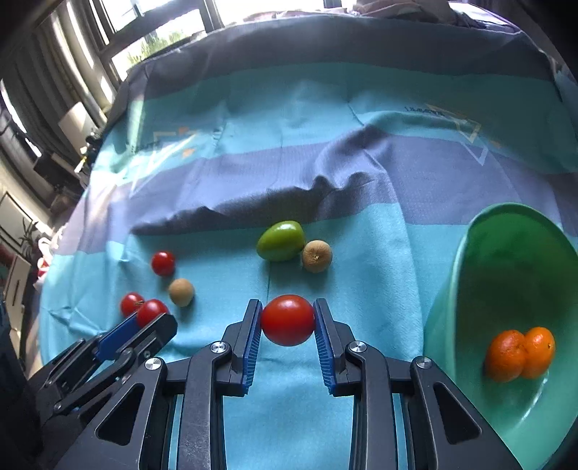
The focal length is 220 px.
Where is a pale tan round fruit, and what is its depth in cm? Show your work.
Location: (316, 256)
Edge pixels: (316, 240), (316, 272)
Size in the image = 272 - 240 = 32 px
Physical size ≈ 2.7 cm
Depth = focal length * physical size / size in the image = 220 * 2.7 / 32 = 18.6 cm
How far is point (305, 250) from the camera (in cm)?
18.6
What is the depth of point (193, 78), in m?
0.37
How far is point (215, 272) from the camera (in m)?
0.21
